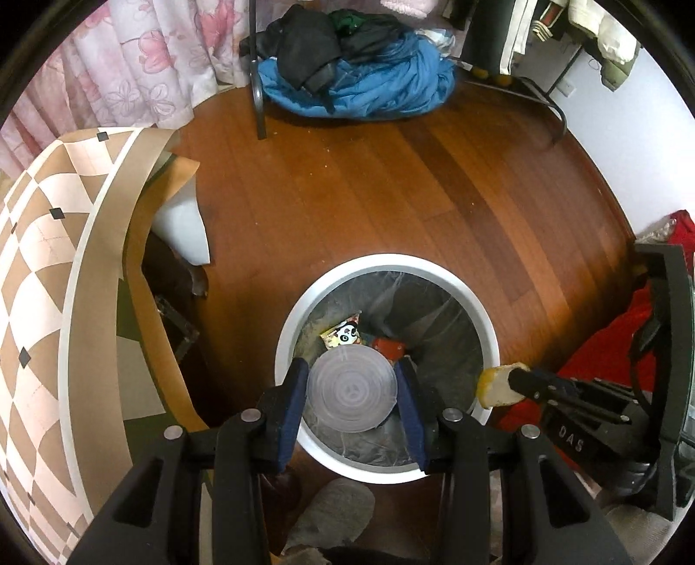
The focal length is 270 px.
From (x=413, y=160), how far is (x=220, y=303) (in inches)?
25.03

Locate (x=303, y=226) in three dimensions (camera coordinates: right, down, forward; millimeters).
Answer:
(-104, -159, 592)

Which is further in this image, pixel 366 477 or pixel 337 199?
pixel 337 199

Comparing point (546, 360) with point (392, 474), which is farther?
point (546, 360)

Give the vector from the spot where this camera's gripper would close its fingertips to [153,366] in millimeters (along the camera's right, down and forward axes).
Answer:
(-195, 36, 77)

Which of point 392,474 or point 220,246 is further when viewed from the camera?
point 220,246

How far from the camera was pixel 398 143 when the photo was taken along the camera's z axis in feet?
2.290

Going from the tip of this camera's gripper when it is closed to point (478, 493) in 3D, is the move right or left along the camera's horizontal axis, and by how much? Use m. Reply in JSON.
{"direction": "right", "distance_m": 0.031}

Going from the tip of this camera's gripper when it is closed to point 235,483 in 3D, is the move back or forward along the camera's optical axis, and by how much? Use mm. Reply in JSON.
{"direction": "back", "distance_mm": 82}

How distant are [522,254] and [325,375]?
2.462ft

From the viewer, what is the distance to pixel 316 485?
45.0cm

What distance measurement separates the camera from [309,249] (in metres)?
0.580

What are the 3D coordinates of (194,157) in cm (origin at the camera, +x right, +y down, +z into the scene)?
(-45.6, -41.0, 61.7)

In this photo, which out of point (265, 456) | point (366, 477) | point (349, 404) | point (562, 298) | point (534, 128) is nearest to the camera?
point (265, 456)

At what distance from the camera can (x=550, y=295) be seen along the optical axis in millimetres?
632

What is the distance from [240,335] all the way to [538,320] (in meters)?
0.758

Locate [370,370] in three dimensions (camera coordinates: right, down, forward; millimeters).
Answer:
(11, 37, 128)

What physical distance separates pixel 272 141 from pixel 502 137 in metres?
0.866

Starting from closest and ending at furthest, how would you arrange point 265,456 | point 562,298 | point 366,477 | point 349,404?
point 265,456
point 349,404
point 366,477
point 562,298

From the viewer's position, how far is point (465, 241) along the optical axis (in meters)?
0.634

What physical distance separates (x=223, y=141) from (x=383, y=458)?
2.811 feet

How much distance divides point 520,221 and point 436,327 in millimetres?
586

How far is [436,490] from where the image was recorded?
18.48 inches

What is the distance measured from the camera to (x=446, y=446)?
0.067 meters

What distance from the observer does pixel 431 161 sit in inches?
27.31

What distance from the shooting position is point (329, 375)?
0.419 ft

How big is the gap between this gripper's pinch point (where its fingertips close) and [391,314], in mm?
305
